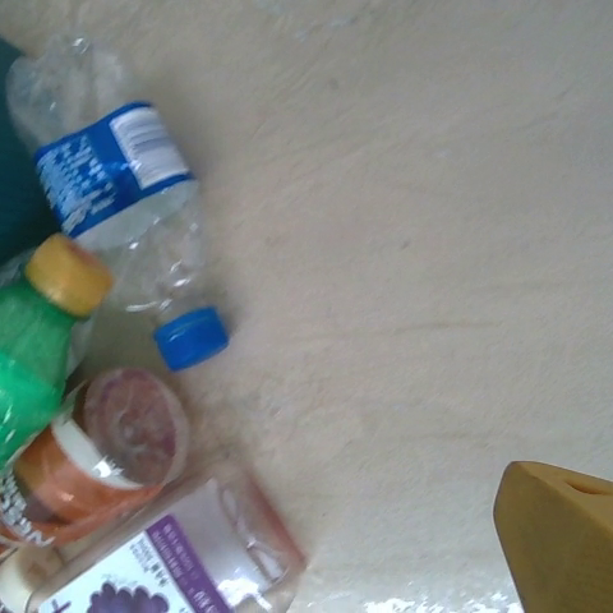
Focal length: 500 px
(1) Quick check: width of the orange cap at pixel x=61, y=271? Roughly is fine. Tell me briefly.
Solution: Just about 3 cm.
(2) How far is the purple grape label at pixel x=170, y=542 from where the picture was taken? Roughly is fine. Answer in a sentence.
Solution: It's 20 cm away.
(3) ok so the orange cap at pixel x=61, y=271 and the blue cap at pixel x=196, y=337, which one is further away from the camera in this shot
Tell me briefly.
Solution: Probably the blue cap.
(4) Quick one: is the blue cap at pixel x=196, y=337 under 1 cm wide? True or false?
Solution: False.
